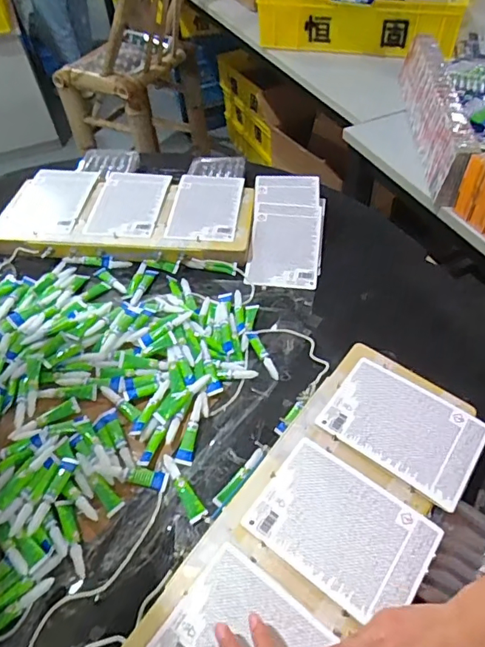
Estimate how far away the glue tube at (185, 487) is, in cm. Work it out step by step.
Edge pixels: (166, 454), (199, 521)
Actual size ≈ 8.5 cm
Apparent size = √((199 − 166)² + (521 − 454)²) = 75 px
Focal length ≈ 480 px
Distance = focal length × actual size ÷ apparent size = 480 × 8.5 ÷ 75 = 54.4 cm
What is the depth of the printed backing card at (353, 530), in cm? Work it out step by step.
Edge pixels: (270, 480), (418, 589)
Actual size ≈ 18.4 cm
Apparent size = √((418 − 270)² + (589 − 480)²) = 184 px
Distance = focal length × actual size ÷ apparent size = 480 × 18.4 ÷ 184 = 48.0 cm
